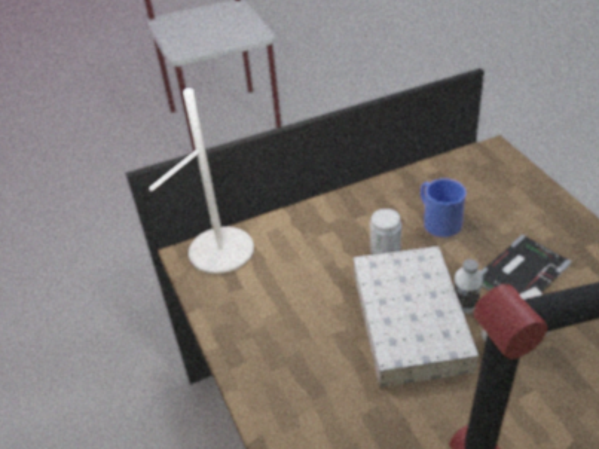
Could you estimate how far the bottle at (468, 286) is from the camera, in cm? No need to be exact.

The depth is 138 centimetres.

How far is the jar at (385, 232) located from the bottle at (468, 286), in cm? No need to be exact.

23 centimetres

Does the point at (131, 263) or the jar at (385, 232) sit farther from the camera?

That's the point at (131, 263).

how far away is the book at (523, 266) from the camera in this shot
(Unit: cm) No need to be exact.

I'd say 150 centimetres.

